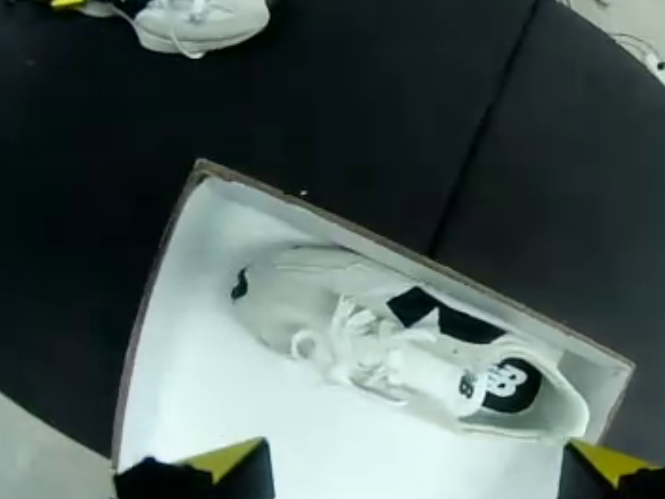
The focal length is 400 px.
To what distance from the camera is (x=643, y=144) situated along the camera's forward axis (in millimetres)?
364

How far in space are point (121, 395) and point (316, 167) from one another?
0.798 ft

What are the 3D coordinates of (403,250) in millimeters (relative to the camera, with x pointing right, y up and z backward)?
(44, 0, -249)

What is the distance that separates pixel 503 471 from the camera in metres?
0.354

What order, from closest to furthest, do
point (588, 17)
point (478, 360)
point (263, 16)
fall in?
point (478, 360), point (263, 16), point (588, 17)

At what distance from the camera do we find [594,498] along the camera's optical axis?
0.208ft

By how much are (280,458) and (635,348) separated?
1.402 ft

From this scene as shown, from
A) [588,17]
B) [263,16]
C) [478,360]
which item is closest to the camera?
[478,360]

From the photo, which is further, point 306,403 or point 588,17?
point 588,17

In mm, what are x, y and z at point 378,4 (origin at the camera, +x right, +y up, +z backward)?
(33, 250, -348)

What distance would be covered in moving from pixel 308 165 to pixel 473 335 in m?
0.199

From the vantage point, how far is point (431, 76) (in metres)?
0.352

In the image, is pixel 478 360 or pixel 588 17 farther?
pixel 588 17

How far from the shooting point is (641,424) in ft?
1.209

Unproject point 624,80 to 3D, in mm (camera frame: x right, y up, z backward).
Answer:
(339, 228, -362)

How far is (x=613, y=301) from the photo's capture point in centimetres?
36.4

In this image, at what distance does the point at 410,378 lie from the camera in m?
0.265

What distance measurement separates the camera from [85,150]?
337mm

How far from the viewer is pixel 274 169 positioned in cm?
34.7

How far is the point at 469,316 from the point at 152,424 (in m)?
0.307

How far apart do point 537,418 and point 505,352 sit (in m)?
0.089

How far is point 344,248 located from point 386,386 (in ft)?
0.374
